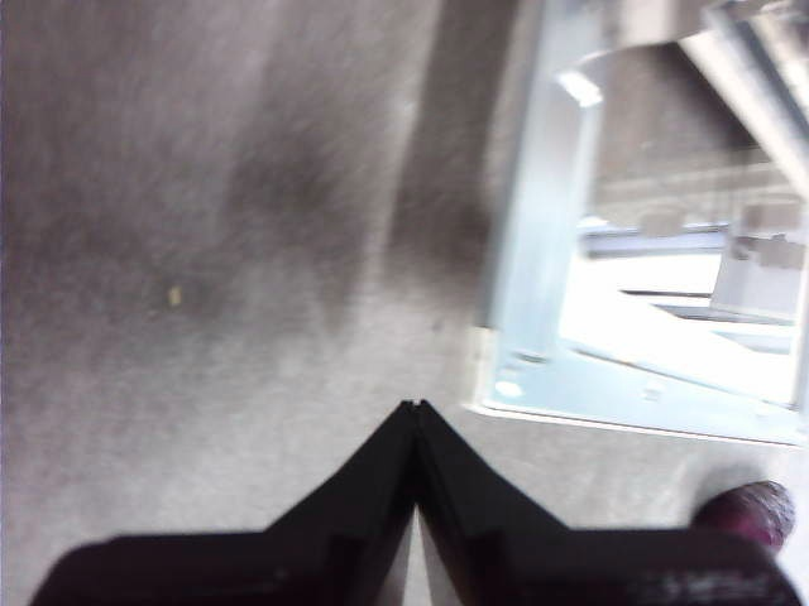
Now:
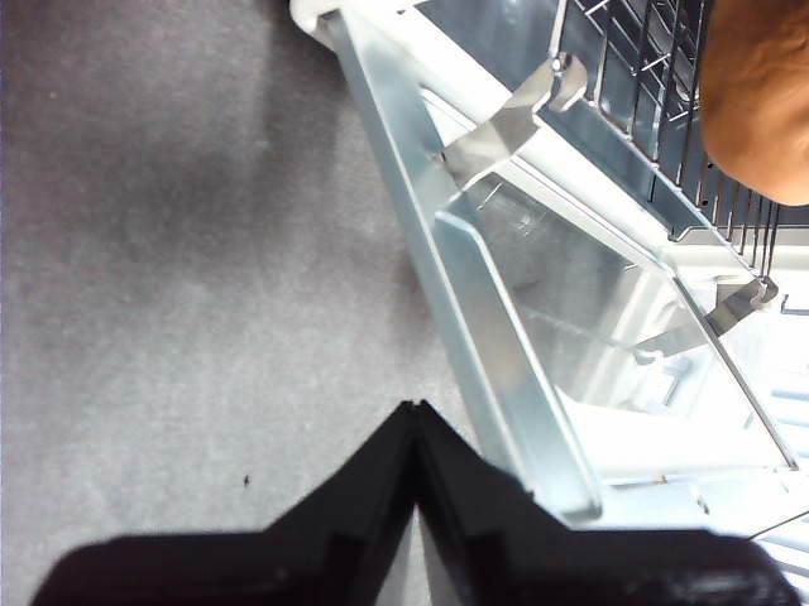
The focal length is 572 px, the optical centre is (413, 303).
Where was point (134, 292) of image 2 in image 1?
[373, 108]
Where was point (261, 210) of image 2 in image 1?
[483, 46]
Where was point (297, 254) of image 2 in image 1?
[508, 104]
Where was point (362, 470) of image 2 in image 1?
on the gripper
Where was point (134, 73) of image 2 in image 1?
out of view
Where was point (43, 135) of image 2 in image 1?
out of view
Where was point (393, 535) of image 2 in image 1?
on the gripper
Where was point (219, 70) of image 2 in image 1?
out of view
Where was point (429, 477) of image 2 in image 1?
on the gripper
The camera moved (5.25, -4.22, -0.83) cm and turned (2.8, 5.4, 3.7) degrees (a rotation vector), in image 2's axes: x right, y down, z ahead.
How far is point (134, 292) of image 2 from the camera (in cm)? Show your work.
Match in image 1: (373, 108)
Lens distortion: small
With the camera's turn undone = (373, 108) rotated by (-2.8, -5.4, -3.7) degrees = (308, 141)
Parallax in x = 308 - 134 = 174 px
Pixels from centre = 308 - 413 = -105 px
Depth = (focal length · move right - pixels from centre · move ahead) / parallax = (572 · 5.25 - (-105) · (-0.83)) / 174 = (3003 - 87.15) / 174 = 2915.85 / 174 = 16.8 cm
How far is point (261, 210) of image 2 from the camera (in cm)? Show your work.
Match in image 1: (483, 46)
Lens distortion: small
With the camera's turn undone = (483, 46) rotated by (-2.8, -5.4, -3.7) degrees = (413, 78)
Parallax in x = 413 - 261 = 152 px
Pixels from centre = 413 - 413 = 0 px
Depth = (focal length · move right - pixels from centre · move ahead) / parallax = (572 · 5.25 - 0 · (-0.83)) / 152 = (3003 - 0) / 152 = 3003 / 152 = 19.8 cm
